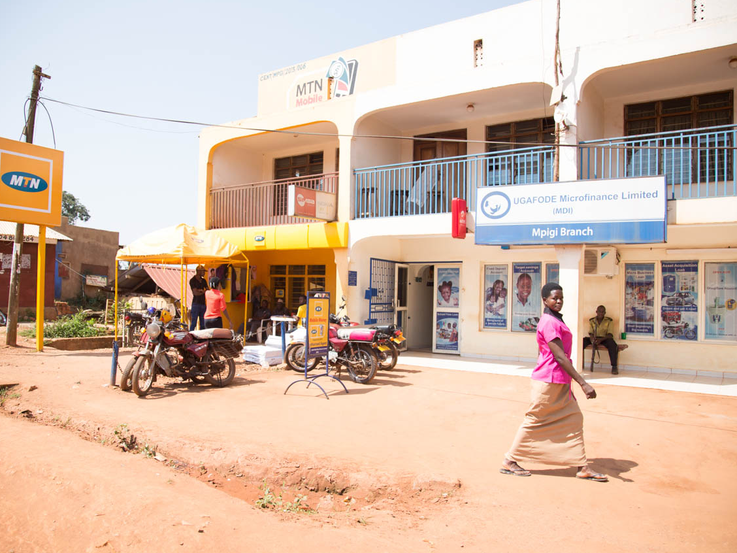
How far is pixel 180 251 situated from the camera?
39.5ft

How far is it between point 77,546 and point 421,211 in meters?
11.0

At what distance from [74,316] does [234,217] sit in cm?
552

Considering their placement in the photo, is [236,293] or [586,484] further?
[236,293]

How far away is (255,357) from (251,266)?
18.4 ft

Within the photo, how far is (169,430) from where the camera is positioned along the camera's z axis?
20.3 feet

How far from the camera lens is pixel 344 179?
42.6 feet

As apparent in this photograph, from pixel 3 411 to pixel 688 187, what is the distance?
12211 millimetres

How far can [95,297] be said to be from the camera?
2452 cm

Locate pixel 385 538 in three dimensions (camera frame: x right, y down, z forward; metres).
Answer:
(0.11, 1.72, 3.68)

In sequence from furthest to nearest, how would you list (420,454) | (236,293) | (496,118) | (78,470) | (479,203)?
(236,293), (496,118), (479,203), (420,454), (78,470)

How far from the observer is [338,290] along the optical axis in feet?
41.9

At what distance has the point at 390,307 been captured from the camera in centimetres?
1378

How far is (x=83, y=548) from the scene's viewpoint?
131 inches

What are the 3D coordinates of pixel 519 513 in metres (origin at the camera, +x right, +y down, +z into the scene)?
(1.10, 1.73, 4.13)

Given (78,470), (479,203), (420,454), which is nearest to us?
(78,470)

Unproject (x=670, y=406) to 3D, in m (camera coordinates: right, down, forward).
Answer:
(4.29, 1.86, 8.12)

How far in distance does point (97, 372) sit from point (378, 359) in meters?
5.05

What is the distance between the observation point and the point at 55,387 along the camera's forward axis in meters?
8.28

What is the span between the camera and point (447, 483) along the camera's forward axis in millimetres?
4720

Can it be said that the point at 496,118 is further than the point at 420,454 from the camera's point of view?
Yes

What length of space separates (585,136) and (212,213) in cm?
981

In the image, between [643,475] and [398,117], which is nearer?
[643,475]
